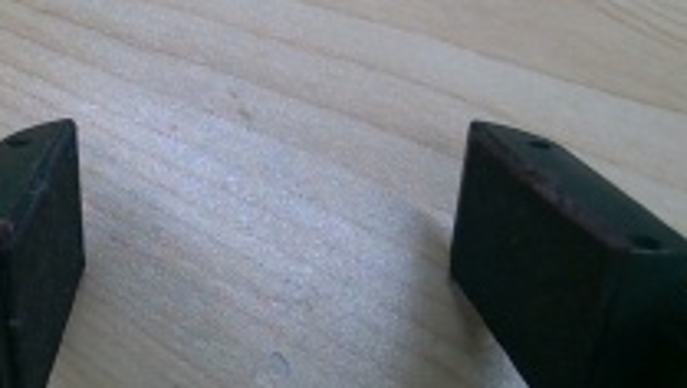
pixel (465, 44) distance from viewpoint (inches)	5.2
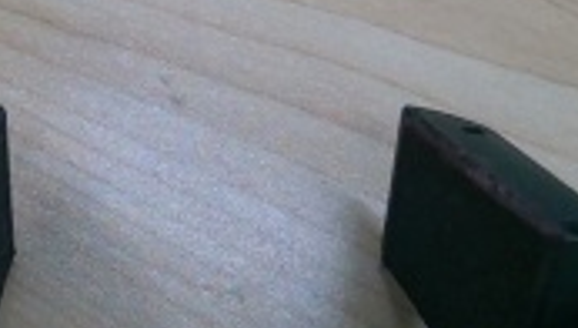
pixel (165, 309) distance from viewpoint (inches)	4.1
